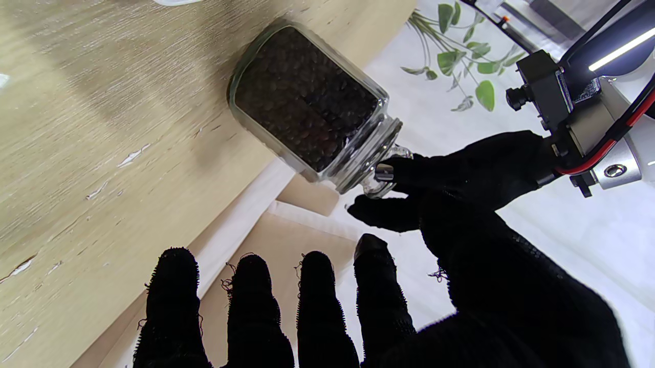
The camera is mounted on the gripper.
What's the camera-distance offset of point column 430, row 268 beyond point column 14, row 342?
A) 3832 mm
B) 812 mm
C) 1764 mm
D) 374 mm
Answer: D) 374 mm
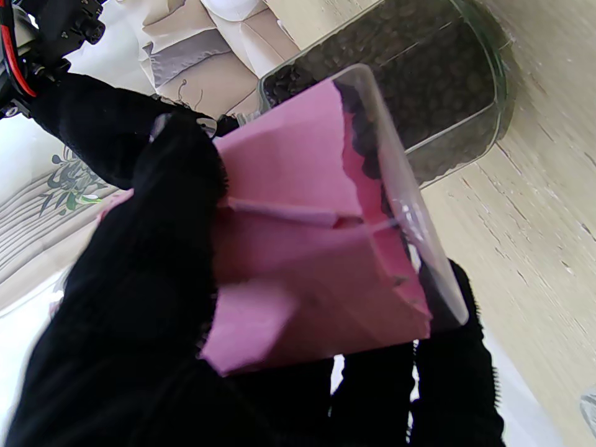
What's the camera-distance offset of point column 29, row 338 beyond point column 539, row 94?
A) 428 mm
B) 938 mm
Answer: A) 428 mm
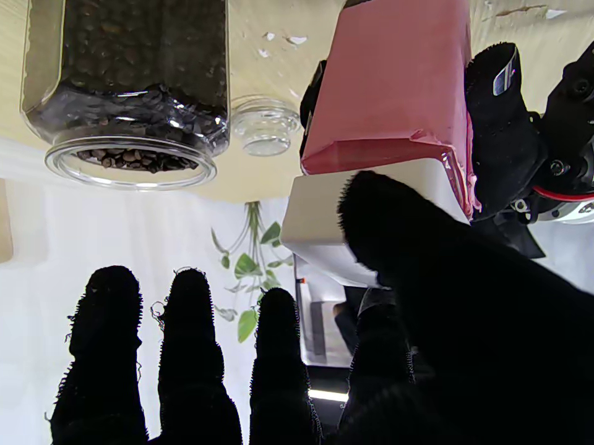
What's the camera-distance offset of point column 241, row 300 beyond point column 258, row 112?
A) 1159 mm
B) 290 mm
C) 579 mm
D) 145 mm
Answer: C) 579 mm
